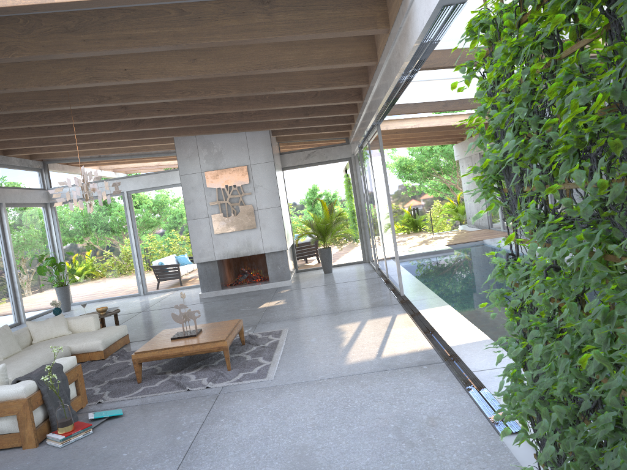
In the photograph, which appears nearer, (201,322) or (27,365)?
(27,365)

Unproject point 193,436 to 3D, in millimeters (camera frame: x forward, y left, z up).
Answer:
(4233, 933, -1568)

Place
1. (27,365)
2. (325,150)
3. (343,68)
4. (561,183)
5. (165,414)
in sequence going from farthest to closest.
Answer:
1. (325,150)
2. (343,68)
3. (27,365)
4. (165,414)
5. (561,183)

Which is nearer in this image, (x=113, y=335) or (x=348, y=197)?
(x=113, y=335)

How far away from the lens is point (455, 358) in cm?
512

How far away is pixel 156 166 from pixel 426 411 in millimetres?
11249

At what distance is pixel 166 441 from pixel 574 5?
12.9 ft

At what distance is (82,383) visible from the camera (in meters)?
5.40

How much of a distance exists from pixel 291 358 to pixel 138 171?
9.32m

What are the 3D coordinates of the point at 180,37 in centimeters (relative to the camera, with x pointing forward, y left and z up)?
(503, 123, 183)

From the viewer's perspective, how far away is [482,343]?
18.1 ft

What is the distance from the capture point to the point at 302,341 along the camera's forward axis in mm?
6703

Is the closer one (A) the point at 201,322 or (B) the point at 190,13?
(B) the point at 190,13

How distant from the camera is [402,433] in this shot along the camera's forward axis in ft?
12.2

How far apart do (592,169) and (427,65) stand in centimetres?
679

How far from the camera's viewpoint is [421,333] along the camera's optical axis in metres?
6.24

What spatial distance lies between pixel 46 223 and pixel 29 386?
33.7 ft

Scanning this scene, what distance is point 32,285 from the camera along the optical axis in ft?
41.6

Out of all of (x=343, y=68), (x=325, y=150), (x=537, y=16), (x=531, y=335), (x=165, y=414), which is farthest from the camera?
(x=325, y=150)

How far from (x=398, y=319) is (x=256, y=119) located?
4.63 m

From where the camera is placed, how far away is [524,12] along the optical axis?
73.2 inches

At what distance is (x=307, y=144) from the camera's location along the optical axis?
44.7 feet

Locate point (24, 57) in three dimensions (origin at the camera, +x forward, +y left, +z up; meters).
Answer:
(5.08, 2.70, 1.66)
